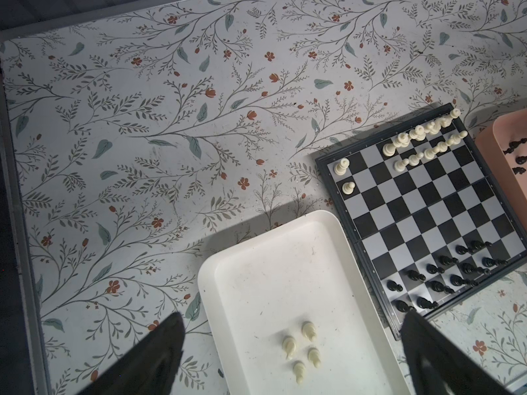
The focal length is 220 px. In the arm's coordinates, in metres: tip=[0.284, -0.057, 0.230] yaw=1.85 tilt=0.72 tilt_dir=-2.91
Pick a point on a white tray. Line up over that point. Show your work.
White tray: pixel (287, 278)
Going straight down, the gripper lands at: (282, 280)
Gap right in the picture ≈ 0.005 m
Gap up in the picture ≈ 0.001 m
Picture right, in the arm's axes = (cos(yaw), sin(yaw)) = (cos(1.85), sin(1.85)) = (-0.276, 0.961)
Picture up, in the arm's axes = (-sin(yaw), cos(yaw)) = (-0.961, -0.276)
Move = gap right * picture right + gap up * picture up = 0.005 * (-0.276, 0.961) + 0.001 * (-0.961, -0.276) = (-0.002, 0.005) m
Target = tip + move = (0.284, -0.057) + (-0.002, 0.005) = (0.282, -0.052) m
Length of the move = sqrt((-0.002)^2 + 0.005^2) = 0.005 m
Already lined up (within 0.02 m)? 0.005 < 0.02, so yes
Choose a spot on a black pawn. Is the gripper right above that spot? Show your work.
Black pawn: pixel (392, 285)
Going straight down, the gripper lands at: (282, 280)
Gap right in the picture ≈ 0.146 m
Gap up in the picture ≈ -0.007 m
Picture right, in the arm's axes = (cos(yaw), sin(yaw)) = (cos(1.85), sin(1.85)) = (-0.276, 0.961)
Picture up, in the arm's axes = (-sin(yaw), cos(yaw)) = (-0.961, -0.276)
Move = gap right * picture right + gap up * picture up = 0.146 * (-0.276, 0.961) + (-0.007) * (-0.961, -0.276) = (-0.034, 0.142) m
Target = tip + move = (0.284, -0.057) + (-0.034, 0.142) = (0.250, 0.085) m
Length of the move = sqrt((-0.034)^2 + 0.142^2) = 0.146 m
Lined up (within 0.02 m)? 0.146 >= 0.02, so no
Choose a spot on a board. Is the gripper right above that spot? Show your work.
Board: pixel (414, 213)
Going straight down, the gripper lands at: (282, 280)
Gap right in the picture ≈ 0.188 m
Gap up in the picture ≈ 0.085 m
Picture right, in the arm's axes = (cos(yaw), sin(yaw)) = (cos(1.85), sin(1.85)) = (-0.276, 0.961)
Picture up, in the arm's axes = (-sin(yaw), cos(yaw)) = (-0.961, -0.276)
Move = gap right * picture right + gap up * picture up = 0.188 * (-0.276, 0.961) + 0.085 * (-0.961, -0.276) = (-0.134, 0.157) m
Target = tip + move = (0.284, -0.057) + (-0.134, 0.157) = (0.150, 0.100) m
Length of the move = sqrt((-0.134)^2 + 0.157^2) = 0.206 m
Lined up (within 0.02 m)? 0.206 >= 0.02, so no
